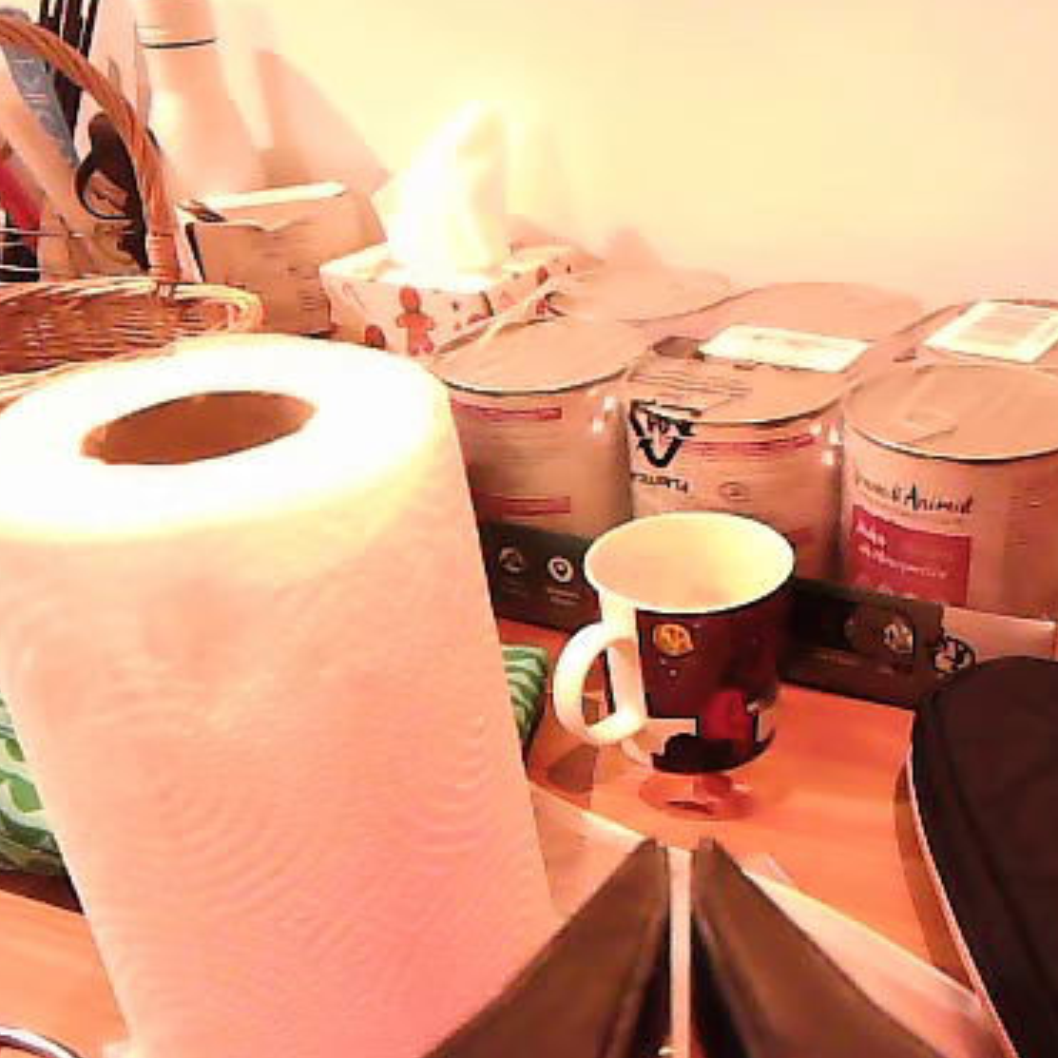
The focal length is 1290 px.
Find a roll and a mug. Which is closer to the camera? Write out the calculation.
Roll: at (212, 543), depth ≈ 24.4 cm
Mug: at (691, 586), depth ≈ 53.8 cm
Compare the depths: 24.4 < 53.8
Closer to the camera: roll
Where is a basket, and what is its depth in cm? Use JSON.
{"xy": [15, 337], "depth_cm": 74.5}
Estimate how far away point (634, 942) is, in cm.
10.5
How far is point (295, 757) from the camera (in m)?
0.27
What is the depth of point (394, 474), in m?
0.26
